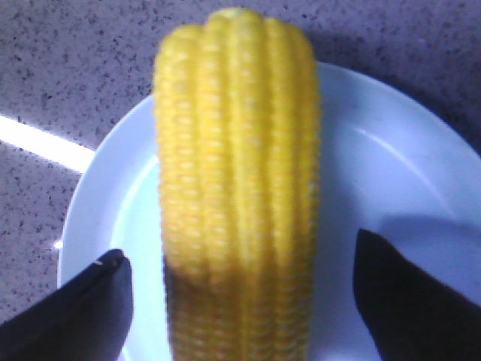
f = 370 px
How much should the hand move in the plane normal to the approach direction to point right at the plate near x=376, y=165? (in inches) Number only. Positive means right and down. (+1.9, -1.0)
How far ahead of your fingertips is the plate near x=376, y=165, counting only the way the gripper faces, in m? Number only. 0.031
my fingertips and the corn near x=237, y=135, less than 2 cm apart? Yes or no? no
